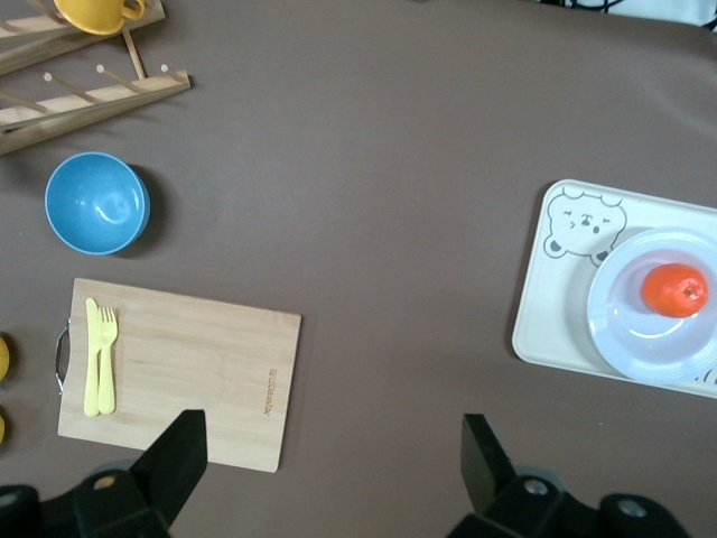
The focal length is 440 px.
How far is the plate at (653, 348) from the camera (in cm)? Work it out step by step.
Actual size ≈ 22.3 cm
Opposite edges: (652, 230), (652, 383)
Size in the image = 383 - 230 = 153 px
Depth = focal length × actual size / size in the image = 440 × 22.3 / 153 = 64.1 cm
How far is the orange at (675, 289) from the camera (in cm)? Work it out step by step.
Actual size ≈ 7.2 cm
Opposite edges: (675, 263), (675, 316)
Size in the image = 316 - 263 = 53 px
Depth = focal length × actual size / size in the image = 440 × 7.2 / 53 = 59.8 cm
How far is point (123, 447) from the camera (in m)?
0.645
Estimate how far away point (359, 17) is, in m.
0.603
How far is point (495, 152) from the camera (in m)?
0.616
